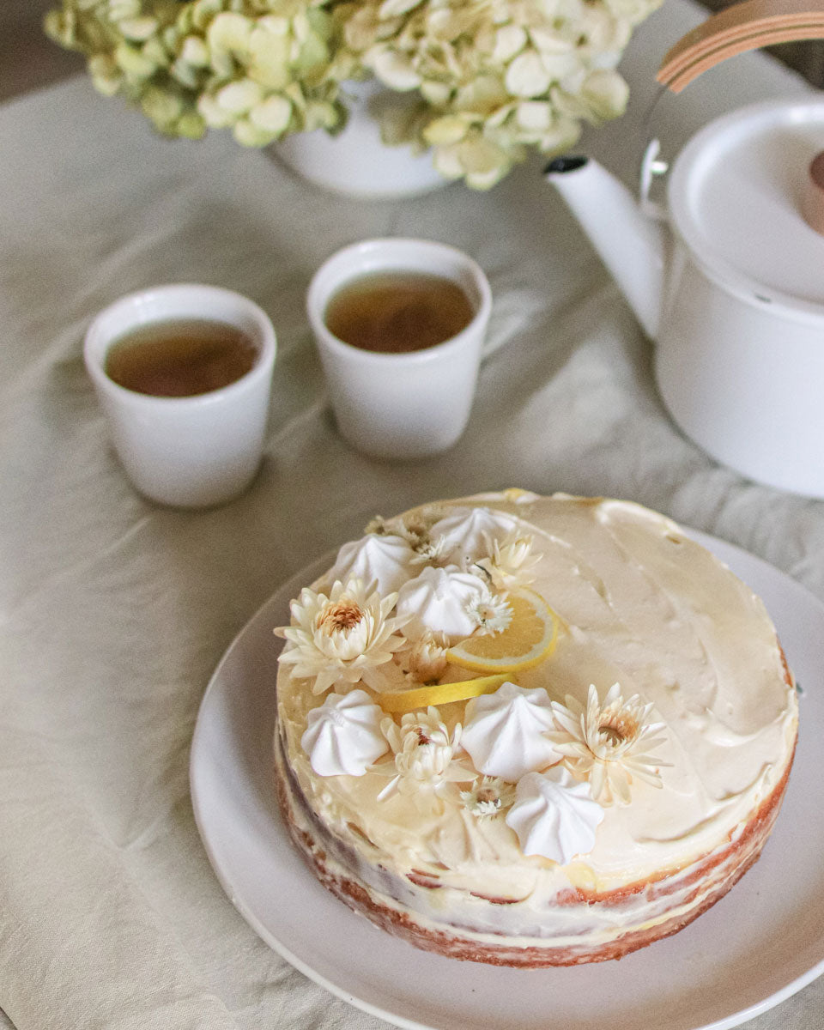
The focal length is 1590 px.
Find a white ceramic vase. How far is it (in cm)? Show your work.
Location: (360, 154)
Edge pixels: (277, 143), (446, 180)
Apparent size = √((446 - 277)² + (180 - 143)²) = 173 px
Physical size ≈ 10.4 cm
Depth = focal length × physical size / apparent size = 1590 × 10.4 / 173 = 95.6 cm
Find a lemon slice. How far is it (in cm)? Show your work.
Location: (438, 694)
Edge pixels: (380, 705), (505, 678)
Apparent size = √((505 - 380)² + (705 - 678)²) = 128 px
Physical size ≈ 4.7 cm
Depth = focal length × physical size / apparent size = 1590 × 4.7 / 128 = 58.4 cm
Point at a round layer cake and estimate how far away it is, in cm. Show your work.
Location: (530, 730)
Edge pixels: (279, 717), (794, 737)
Apparent size = √((794 - 279)² + (737 - 717)²) = 515 px
Physical size ≈ 19.4 cm
Depth = focal length × physical size / apparent size = 1590 × 19.4 / 515 = 59.9 cm
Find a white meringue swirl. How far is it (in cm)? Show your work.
Location: (439, 602)
Edge pixels: (396, 614), (488, 589)
Apparent size = √((488 - 396)² + (614 - 589)²) = 95 px
Physical size ≈ 3.6 cm
Depth = focal length × physical size / apparent size = 1590 × 3.6 / 95 = 60.3 cm
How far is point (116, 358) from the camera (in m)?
0.79
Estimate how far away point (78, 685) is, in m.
0.75
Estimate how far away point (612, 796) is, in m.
0.57
